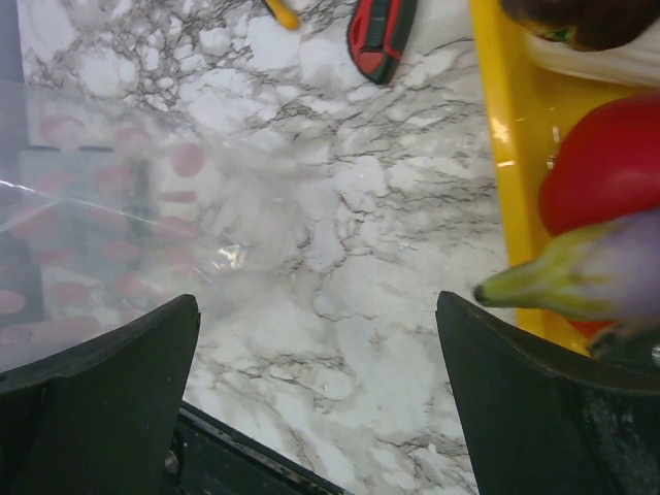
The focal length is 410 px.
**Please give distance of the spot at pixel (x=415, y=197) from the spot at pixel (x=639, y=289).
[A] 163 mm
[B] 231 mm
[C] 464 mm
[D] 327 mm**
A

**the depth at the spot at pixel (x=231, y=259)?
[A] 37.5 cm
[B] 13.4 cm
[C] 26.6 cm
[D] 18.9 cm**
A

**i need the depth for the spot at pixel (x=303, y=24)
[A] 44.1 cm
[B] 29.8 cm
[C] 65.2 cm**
B

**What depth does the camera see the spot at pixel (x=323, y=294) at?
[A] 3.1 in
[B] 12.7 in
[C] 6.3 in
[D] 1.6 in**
B

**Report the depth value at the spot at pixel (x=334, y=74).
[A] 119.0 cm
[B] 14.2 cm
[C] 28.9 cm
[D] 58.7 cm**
C

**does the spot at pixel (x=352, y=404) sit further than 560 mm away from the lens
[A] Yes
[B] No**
B

